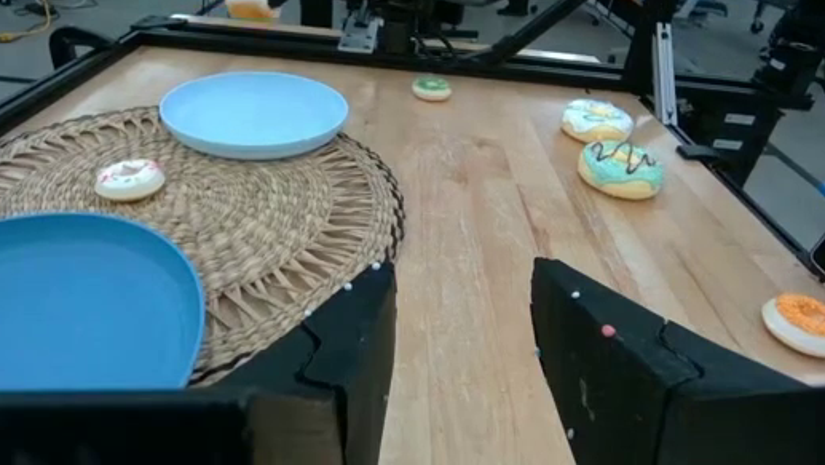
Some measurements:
Operator: what's the side-to-side gap from the fingers to the donut at (801,320)
I need it in cm.
Robot: 25.0 cm to the right
Operator: What forward distance along the tool axis separates the fingertips from the donut at (801,320) (cm)?
Robot: 19.4 cm
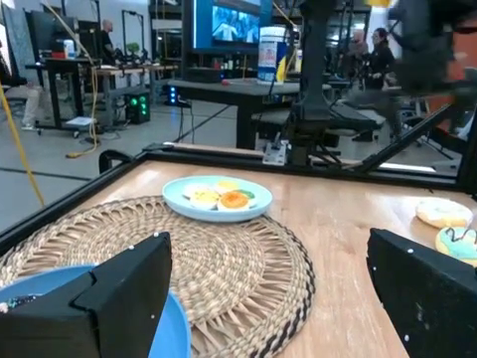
Operator: what's the side-to-side gap from the fingers to the blue plate at (171,342)
I need it in cm.
Robot: 6.2 cm to the left
Operator: What forward distance along the tool axis separates the fingertips from the blue plate at (171,342) (cm)?
Robot: 9.8 cm
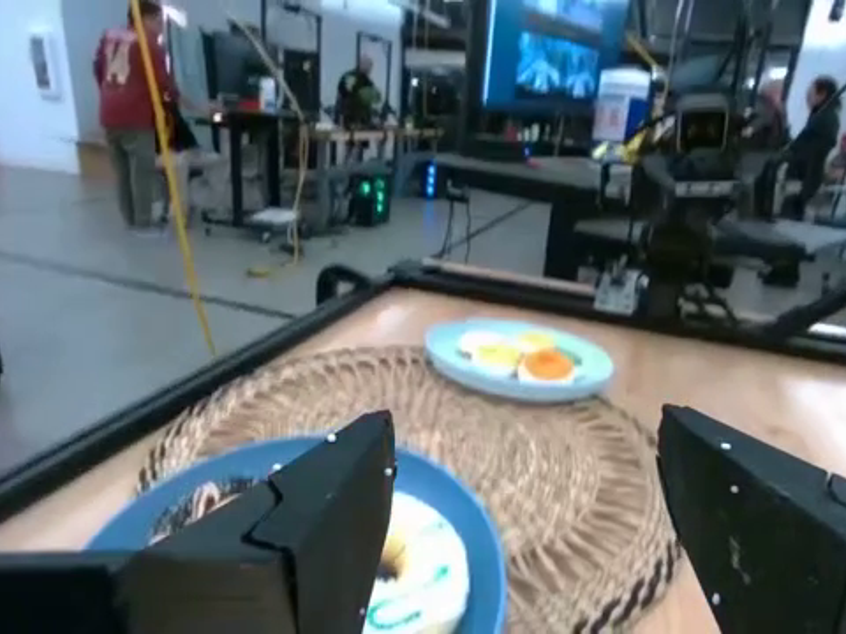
Operator: what's the side-to-side gap from the fingers to the white-frosted donut at (420,599)
I need it in cm.
Robot: 3.2 cm to the left
Operator: What forward distance along the tool axis separates the fingertips from the light blue plate at (455,367) (cm)?
Robot: 37.1 cm
